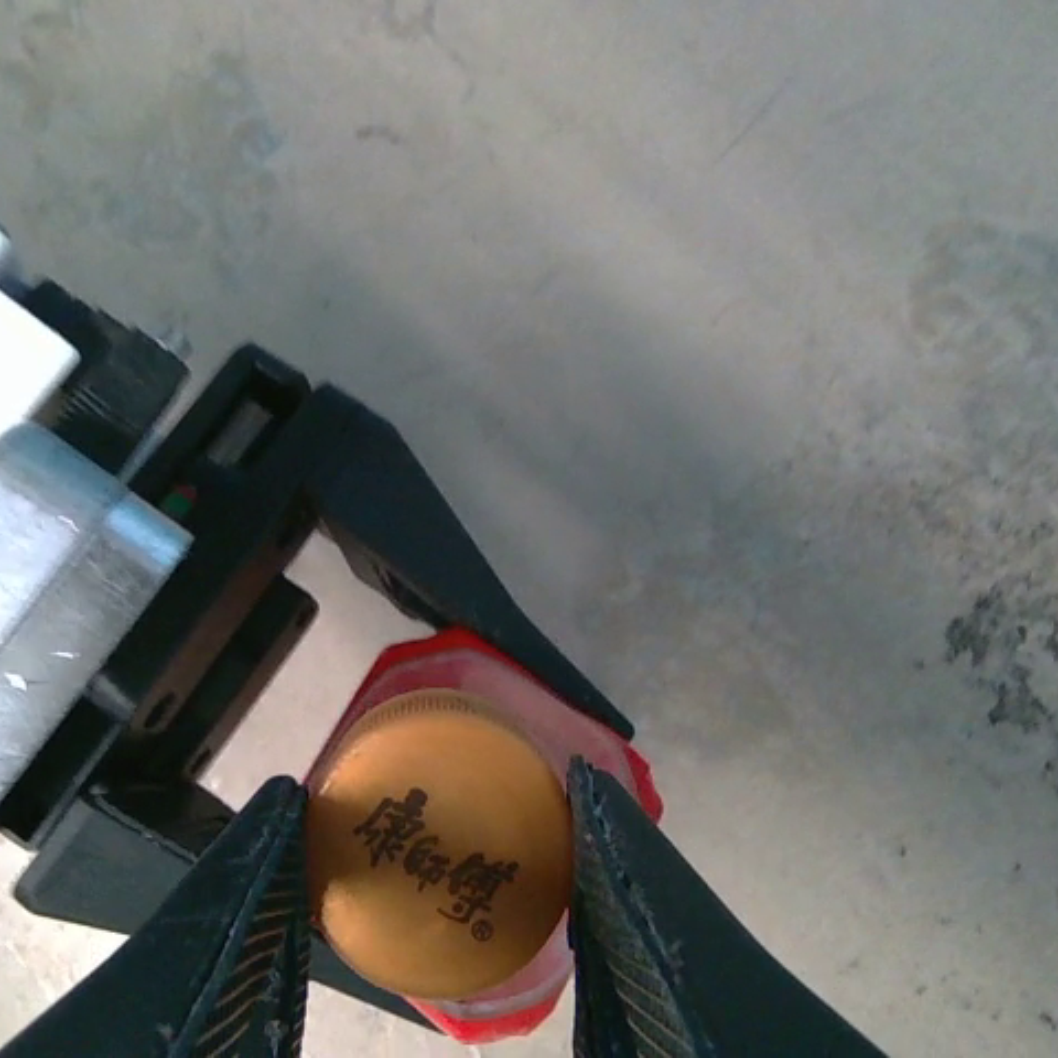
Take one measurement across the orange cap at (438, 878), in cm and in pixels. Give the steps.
Actual size ≈ 3.2 cm
Edges: (438, 691), (438, 999)
Size in pixels = 999 - 691 = 308 px
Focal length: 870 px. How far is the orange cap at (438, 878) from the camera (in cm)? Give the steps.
Depth = focal length · actual size / size in pixels = 870 · 3.2 / 308 = 9.0 cm
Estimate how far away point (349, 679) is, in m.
0.325
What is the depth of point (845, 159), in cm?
38.2
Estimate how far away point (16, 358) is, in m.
0.103
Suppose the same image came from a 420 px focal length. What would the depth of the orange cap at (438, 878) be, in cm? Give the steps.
Depth = focal length · actual size / size in pixels = 420 · 3.2 / 308 = 4.4 cm
